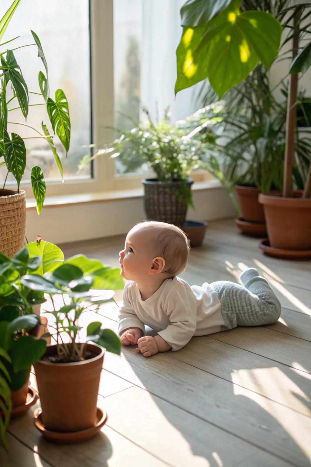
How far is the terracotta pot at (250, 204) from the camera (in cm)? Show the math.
Edges: (246, 186), (254, 222)
Real size: about 24.1 cm
Apparent size = sqrt((254 - 246)^2 + (222 - 186)^2) = 37 px
Focal length: about 510 px
Depth = focal length * real size / apparent size = 510 * 24.1 / 37 = 332.2 cm
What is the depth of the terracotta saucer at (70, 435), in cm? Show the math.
Edges: (34, 423), (106, 421)
Real size: about 15.2 cm
Apparent size = sqrt((106 - 34)^2 + (423 - 421)^2) = 72 px
Depth = focal length * real size / apparent size = 510 * 15.2 / 72 = 107.7 cm
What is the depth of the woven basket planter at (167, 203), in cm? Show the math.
Edges: (143, 202), (191, 202)
Real size: about 27.8 cm
Apparent size = 191 - 143 = 48 px
Depth = focal length * real size / apparent size = 510 * 27.8 / 48 = 295.4 cm
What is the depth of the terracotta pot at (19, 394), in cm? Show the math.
Edges: (28, 378), (12, 408)
Real size: about 7.9 cm
Apparent size = sqrt((28 - 12)^2 + (408 - 378)^2) = 34 px
Depth = focal length * real size / apparent size = 510 * 7.9 / 34 = 118.5 cm
